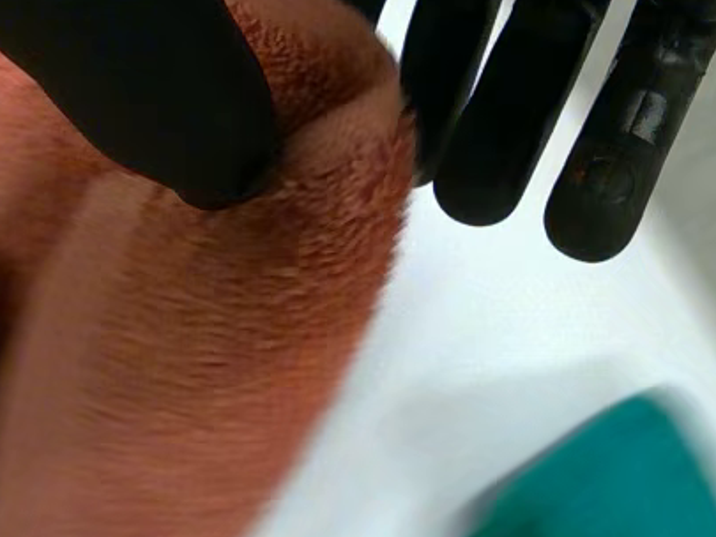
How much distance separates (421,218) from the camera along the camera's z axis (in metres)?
0.411

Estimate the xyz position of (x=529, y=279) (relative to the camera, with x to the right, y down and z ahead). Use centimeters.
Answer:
(11.5, 0.7, 46.3)

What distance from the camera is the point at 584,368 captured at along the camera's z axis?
1.516ft

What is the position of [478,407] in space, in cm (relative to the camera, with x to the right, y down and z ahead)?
(6.4, 7.4, 37.2)

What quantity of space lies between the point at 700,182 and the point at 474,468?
1.136 ft

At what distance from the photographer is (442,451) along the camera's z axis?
342 millimetres

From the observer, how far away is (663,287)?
60.1 cm

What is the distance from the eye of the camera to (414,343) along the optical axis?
0.360 metres

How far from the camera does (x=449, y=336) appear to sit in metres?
0.383

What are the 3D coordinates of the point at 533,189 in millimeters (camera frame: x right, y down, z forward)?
(134, -60, 527)

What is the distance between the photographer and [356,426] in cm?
31.3

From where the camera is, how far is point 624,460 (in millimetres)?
364

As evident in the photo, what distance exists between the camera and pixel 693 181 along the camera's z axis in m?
0.559
